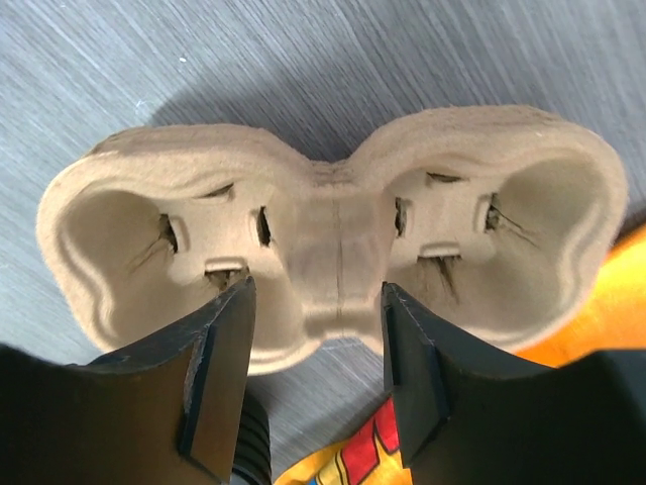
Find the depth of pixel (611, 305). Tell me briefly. From where the picture was taken, pixel (611, 305) is about 234 millimeters away.
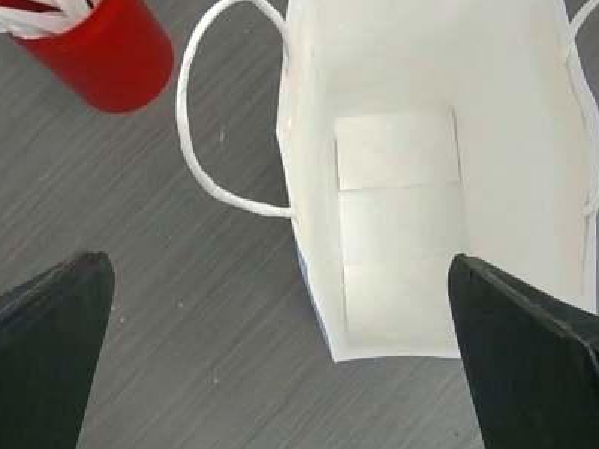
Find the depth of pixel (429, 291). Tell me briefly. From where the picture was taken, pixel (429, 291) is about 514 millimeters away.
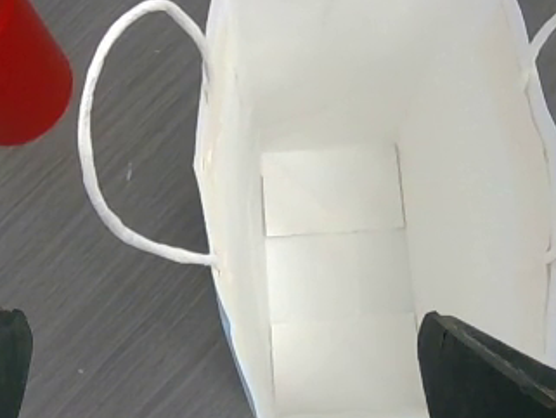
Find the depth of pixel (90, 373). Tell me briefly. From where the picture was taken, pixel (90, 373) is about 510 millimeters away.
